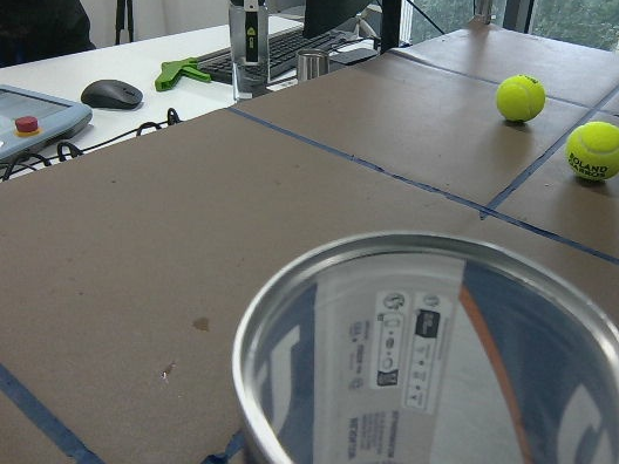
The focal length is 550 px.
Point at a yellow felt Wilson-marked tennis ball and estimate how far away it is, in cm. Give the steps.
Location: (598, 144)
Edge pixels: (597, 121), (597, 179)
Apparent size = 179 − 121 = 58 px
Physical size ≈ 6.7 cm
Depth = focal length × physical size / apparent size = 550 × 6.7 / 58 = 63.5 cm
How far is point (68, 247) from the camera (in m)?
0.460
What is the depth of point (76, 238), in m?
0.472
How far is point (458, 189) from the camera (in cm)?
59.6
